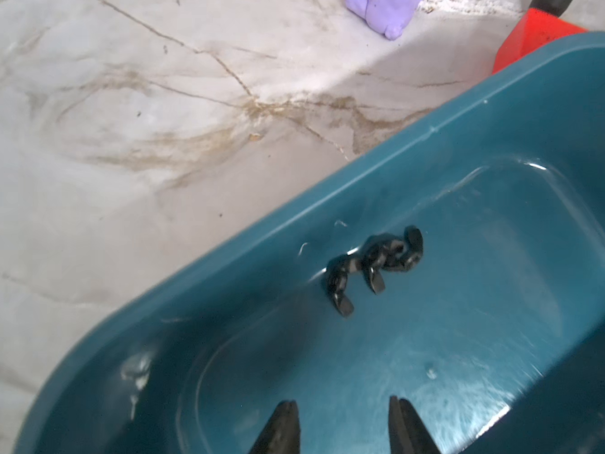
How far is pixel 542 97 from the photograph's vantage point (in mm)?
99

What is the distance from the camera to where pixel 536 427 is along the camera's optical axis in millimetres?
121

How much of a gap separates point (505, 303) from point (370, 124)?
0.107 m

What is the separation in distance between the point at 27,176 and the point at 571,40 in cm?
22.5

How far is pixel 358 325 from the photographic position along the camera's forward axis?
13.5 centimetres

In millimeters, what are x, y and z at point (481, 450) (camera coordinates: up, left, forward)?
(-94, -80, 121)

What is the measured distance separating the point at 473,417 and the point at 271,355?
0.096m

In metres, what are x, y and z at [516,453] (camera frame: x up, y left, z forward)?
(-0.096, -0.096, 0.120)

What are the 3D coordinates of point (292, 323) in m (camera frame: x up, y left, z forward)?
(-0.041, 0.003, 0.137)

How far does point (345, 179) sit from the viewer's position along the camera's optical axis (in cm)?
8.5

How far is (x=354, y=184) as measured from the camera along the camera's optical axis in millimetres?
86

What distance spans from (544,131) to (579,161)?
2.5 centimetres

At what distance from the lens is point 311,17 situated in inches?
6.69

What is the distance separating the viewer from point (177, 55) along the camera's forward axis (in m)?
0.170

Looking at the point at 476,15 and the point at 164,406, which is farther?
the point at 476,15

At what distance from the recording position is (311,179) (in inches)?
6.05

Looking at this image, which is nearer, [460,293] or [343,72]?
[460,293]

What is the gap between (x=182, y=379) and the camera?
0.132 meters

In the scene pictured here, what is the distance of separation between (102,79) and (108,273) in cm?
9.0

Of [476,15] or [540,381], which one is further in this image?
[476,15]

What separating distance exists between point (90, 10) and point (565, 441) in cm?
30.3
